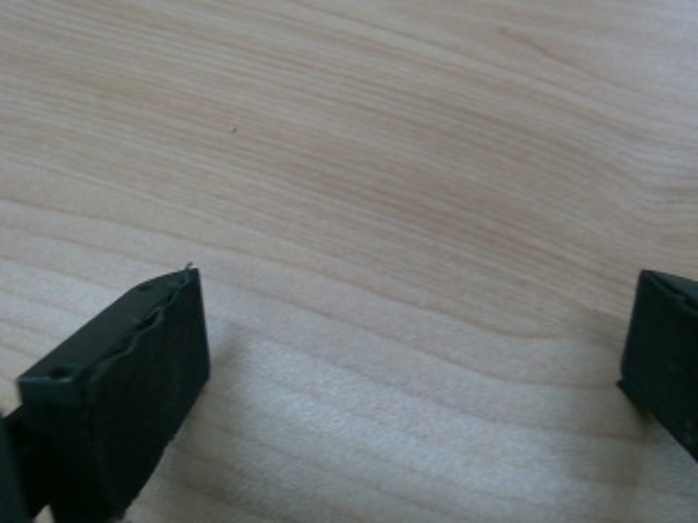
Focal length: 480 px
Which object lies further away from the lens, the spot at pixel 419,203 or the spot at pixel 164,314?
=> spot at pixel 419,203
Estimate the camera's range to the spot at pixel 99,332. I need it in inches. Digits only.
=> 2.6
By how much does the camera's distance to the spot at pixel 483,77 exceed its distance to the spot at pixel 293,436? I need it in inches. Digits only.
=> 1.7
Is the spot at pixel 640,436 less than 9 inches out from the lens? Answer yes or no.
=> Yes
